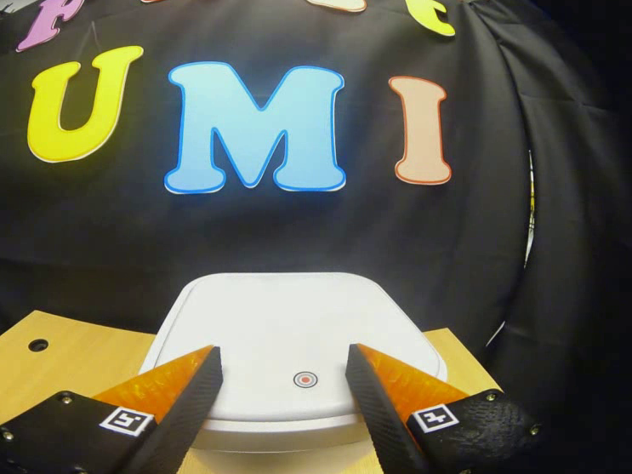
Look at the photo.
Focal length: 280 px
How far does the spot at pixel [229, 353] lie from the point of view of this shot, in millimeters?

159 millimeters, roughly.

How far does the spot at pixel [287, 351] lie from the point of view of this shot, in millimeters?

169 millimeters, roughly.

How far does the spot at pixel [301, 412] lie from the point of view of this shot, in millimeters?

116 millimeters, roughly.

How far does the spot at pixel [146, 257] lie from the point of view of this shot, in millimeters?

464 millimeters, roughly.

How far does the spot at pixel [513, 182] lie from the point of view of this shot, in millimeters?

604 millimeters, roughly.

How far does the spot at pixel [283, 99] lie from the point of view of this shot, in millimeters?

442 millimeters, roughly.

